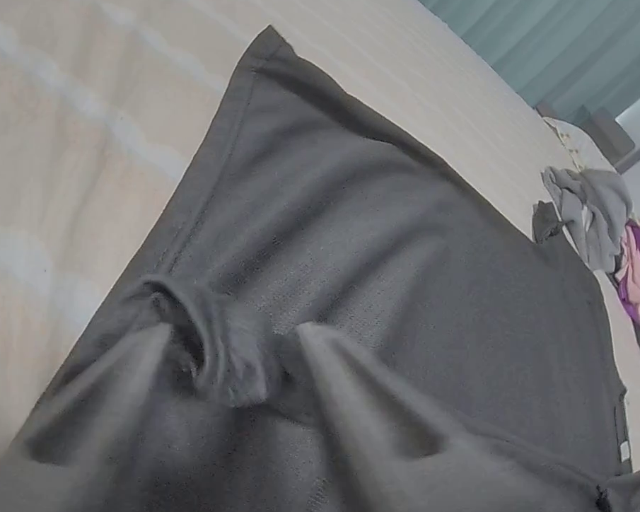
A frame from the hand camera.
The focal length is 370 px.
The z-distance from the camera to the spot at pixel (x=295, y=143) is 0.21 m.
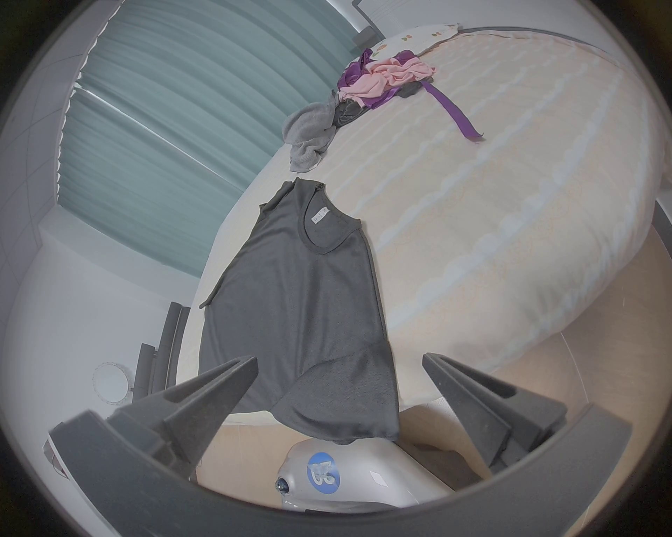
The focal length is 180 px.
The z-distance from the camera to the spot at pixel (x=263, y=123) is 1.18 m.
